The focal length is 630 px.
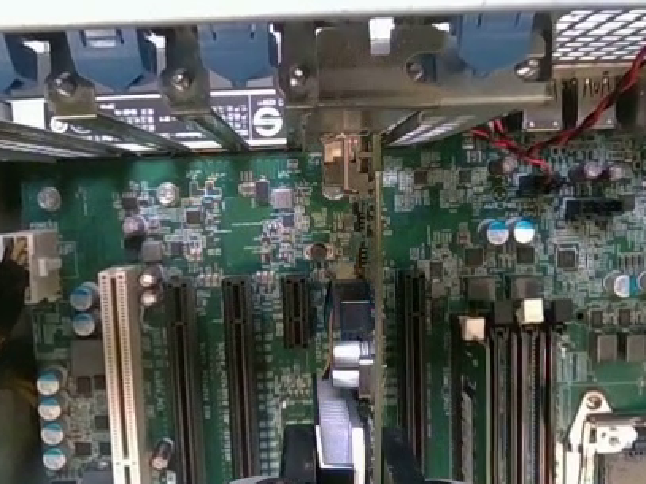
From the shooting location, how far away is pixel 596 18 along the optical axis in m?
0.136

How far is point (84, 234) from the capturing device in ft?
0.713

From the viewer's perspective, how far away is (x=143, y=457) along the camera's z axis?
21.7 cm

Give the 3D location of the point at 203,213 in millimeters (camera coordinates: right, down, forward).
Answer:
(-42, -10, 219)

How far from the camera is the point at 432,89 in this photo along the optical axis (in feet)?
0.364

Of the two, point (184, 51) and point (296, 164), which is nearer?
point (184, 51)

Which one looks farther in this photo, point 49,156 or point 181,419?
point 181,419

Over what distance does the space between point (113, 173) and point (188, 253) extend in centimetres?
3.8

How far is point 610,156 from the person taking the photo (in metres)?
0.224

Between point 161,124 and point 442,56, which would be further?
point 161,124

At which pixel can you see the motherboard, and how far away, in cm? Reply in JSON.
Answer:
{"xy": [251, 222], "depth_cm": 22.0}

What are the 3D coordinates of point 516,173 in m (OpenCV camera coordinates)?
(0.068, -0.024, 0.222)

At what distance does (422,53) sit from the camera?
110 mm

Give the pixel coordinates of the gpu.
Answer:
(345,426)

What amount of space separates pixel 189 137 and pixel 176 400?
3.85 inches

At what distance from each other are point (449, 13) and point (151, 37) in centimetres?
5.4

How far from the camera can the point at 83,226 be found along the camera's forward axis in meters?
0.217

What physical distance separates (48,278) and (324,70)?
14.1 cm

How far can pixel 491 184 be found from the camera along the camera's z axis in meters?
0.223
